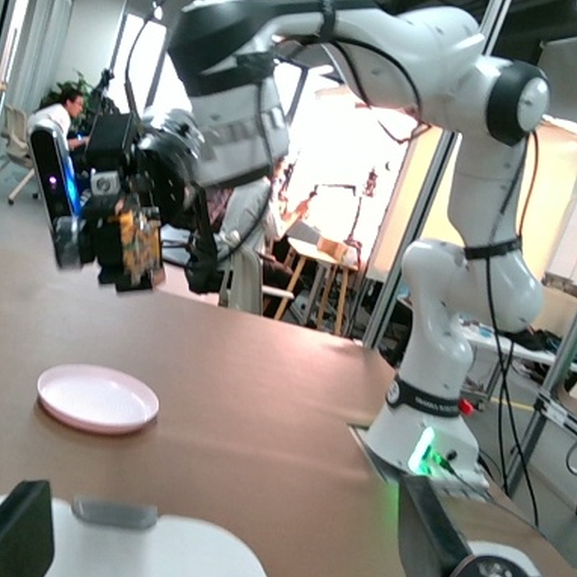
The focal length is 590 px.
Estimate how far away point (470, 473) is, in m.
1.060
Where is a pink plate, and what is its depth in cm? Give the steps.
Location: (98, 399)
Edge pixels: (38, 389), (157, 409)
Span in the image = √((157 - 38)² + (409 - 389)²) = 121 px
Actual span ≈ 18.0 cm
Depth = focal length · actual span / span in the image = 590 · 18.0 / 121 = 87.8 cm
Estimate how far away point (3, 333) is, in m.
1.038
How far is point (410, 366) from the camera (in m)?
1.025
